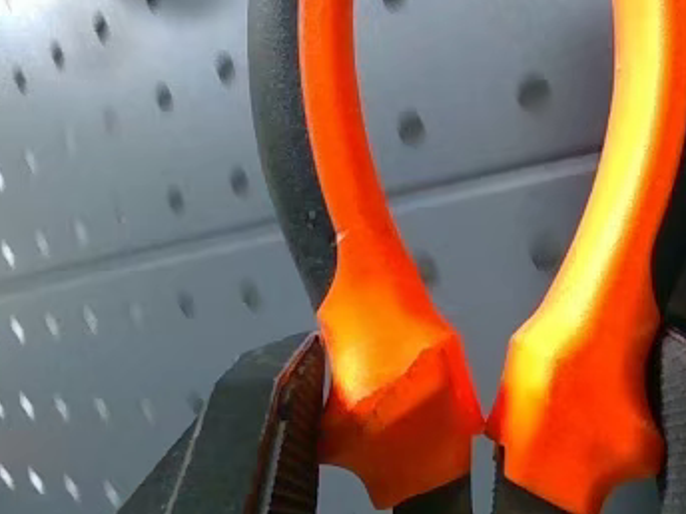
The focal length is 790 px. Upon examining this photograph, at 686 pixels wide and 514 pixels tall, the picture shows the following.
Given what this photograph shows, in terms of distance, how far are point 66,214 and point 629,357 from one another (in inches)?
7.08

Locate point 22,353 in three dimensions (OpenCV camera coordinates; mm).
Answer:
(-99, 30, 252)

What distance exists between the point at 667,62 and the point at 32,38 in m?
0.191

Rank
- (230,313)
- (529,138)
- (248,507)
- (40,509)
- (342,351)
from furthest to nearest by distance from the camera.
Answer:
(40,509)
(230,313)
(529,138)
(342,351)
(248,507)

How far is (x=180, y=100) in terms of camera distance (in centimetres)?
18.4

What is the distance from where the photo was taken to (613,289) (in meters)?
0.082

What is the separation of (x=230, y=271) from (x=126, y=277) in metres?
0.043

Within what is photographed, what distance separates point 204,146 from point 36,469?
0.439ft

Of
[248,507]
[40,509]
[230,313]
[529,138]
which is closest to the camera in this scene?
[248,507]

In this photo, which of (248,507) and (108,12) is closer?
(248,507)

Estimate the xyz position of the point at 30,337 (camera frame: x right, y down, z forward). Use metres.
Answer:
(-0.095, 0.025, 0.247)

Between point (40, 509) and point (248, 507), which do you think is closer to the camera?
point (248, 507)

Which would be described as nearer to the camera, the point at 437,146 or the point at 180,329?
the point at 437,146

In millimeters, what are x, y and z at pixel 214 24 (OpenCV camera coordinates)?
(-27, -49, 173)

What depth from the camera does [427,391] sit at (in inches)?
3.26

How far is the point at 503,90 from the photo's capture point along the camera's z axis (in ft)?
0.404

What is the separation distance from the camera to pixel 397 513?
0.087 meters

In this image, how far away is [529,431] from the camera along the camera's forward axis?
82mm

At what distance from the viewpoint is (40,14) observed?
0.731 feet

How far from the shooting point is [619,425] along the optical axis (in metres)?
0.081

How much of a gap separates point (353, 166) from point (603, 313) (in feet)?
0.101

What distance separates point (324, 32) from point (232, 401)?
4.0cm

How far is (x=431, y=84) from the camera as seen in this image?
0.436 feet
